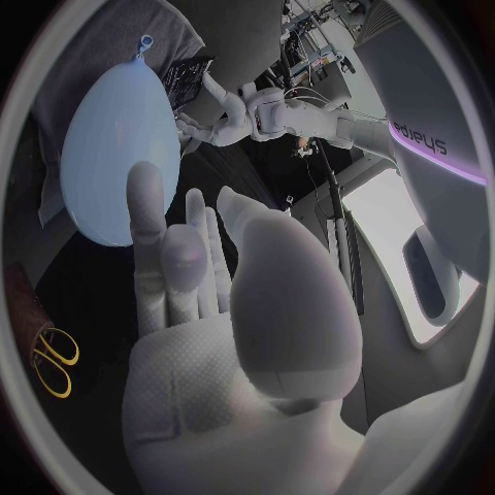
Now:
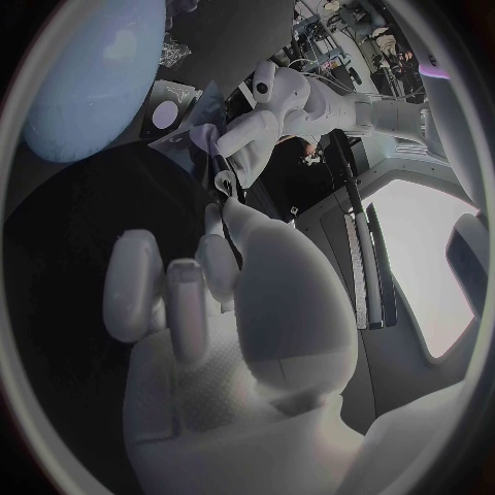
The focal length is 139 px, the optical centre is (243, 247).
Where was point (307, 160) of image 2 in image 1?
[300, 152]
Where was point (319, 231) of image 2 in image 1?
[313, 219]
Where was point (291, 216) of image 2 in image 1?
[287, 204]
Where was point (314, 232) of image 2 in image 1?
[308, 220]
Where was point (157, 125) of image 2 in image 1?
hidden
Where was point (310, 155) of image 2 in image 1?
[302, 148]
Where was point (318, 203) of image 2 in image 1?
[312, 191]
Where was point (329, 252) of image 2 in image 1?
[323, 239]
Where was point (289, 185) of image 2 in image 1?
[284, 174]
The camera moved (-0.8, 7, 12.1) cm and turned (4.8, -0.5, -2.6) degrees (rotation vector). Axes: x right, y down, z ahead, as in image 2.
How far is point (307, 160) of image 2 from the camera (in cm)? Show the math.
Match in image 1: (300, 152)
Lens distortion: too large to triangulate
Depth by eye ~ 157.8 cm
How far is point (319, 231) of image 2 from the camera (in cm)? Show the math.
Match in image 1: (313, 219)
Lens distortion: too large to triangulate
Depth by eye ~ 214.3 cm
